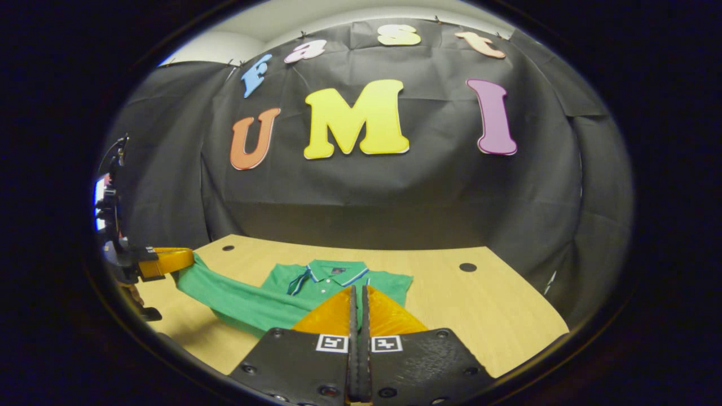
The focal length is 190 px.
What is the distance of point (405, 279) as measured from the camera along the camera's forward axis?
1.349 ft

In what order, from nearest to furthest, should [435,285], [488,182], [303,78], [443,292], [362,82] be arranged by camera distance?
[443,292] < [435,285] < [488,182] < [362,82] < [303,78]

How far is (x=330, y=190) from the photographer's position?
1.879ft

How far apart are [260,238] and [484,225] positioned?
0.893 metres

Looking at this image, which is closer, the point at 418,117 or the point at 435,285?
the point at 435,285

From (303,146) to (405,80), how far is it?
45.5 cm

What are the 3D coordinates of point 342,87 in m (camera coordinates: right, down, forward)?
(-0.075, -0.503, 0.520)

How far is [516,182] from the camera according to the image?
422mm

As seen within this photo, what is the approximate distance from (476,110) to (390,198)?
43.6 centimetres

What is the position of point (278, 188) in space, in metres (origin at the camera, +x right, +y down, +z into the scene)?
(-0.315, -0.082, 0.614)

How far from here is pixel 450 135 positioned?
44.6 cm

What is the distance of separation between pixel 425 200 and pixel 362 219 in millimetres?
207

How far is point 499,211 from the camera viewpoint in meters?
0.475

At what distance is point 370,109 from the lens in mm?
506

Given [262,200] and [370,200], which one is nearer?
[370,200]

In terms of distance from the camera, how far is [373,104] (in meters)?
0.502

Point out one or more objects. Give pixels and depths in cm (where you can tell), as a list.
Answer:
- collar (333, 270): 46.4 cm
- table (480, 316): 24.4 cm
- raised hem (225, 287)

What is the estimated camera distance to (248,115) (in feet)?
2.064
